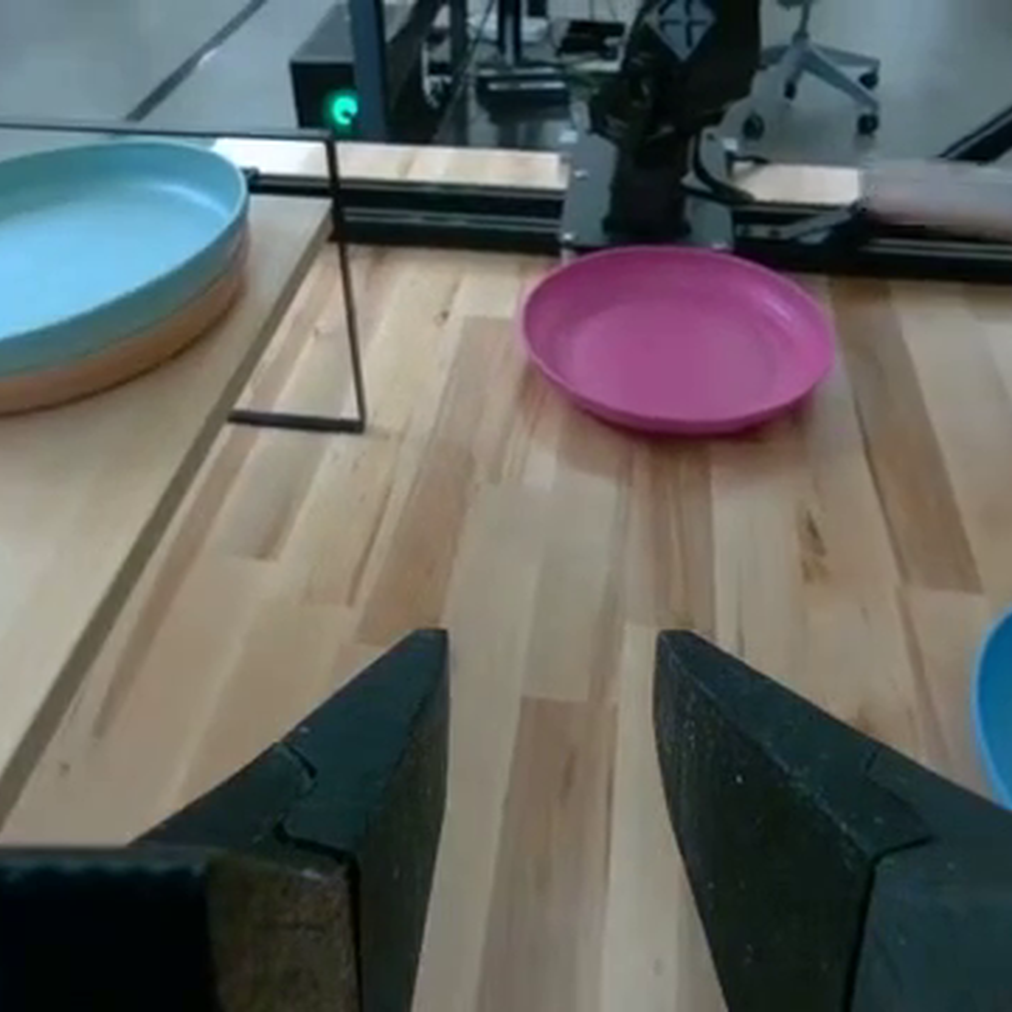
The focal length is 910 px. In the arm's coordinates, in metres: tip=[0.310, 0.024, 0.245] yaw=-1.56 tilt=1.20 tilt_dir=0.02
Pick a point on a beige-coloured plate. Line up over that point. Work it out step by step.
Beige-coloured plate: pixel (60, 386)
Spot straight below the gripper: below the picture
Offset right in the picture ≈ -0.163 m
Offset up in the picture ≈ 0.203 m
Picture right, in the arm's axes = (cos(yaw), sin(yaw)) = (cos(-1.56), sin(-1.56)) = (0.011, -1.000)
Picture up, in the arm's axes = (-sin(yaw), cos(yaw)) = (1.000, 0.011)
Move = offset right * picture right + offset up * picture up = -0.163 * (0.011, -1.000) + 0.203 * (1.000, 0.011) = (0.201, 0.165) m
New position = tip + move = (0.310, 0.024) + (0.201, 0.165) = (0.511, 0.189) m
Distance to move = sqrt(0.201^2 + 0.165^2) = 0.260 m
Lined up already (within 0.02 m)? 0.260 >= 0.02, so no
